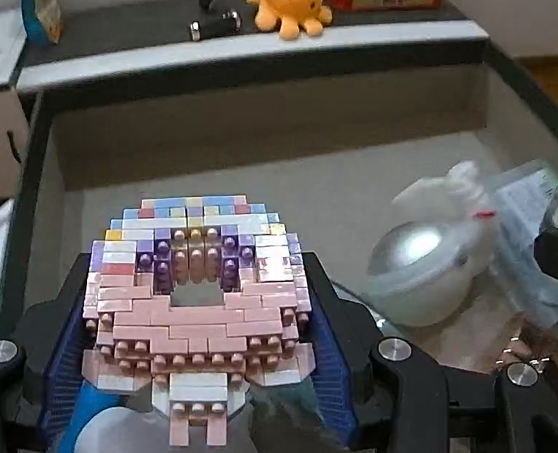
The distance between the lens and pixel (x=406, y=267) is 16 cm.
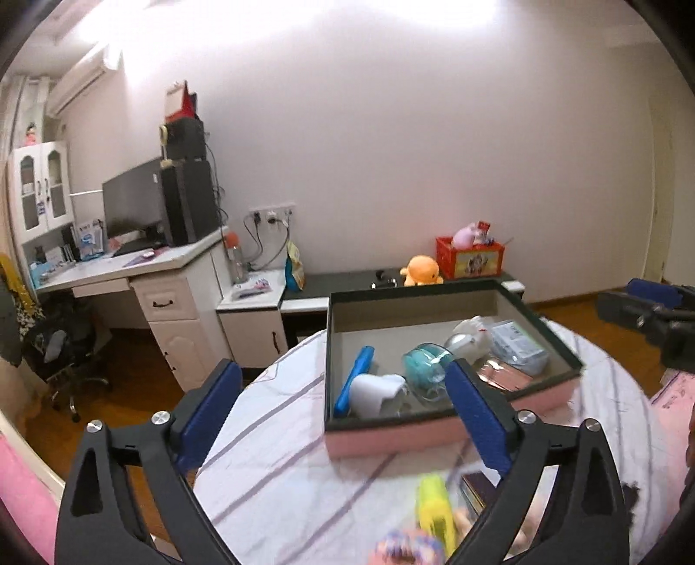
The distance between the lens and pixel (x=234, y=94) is 103 cm.
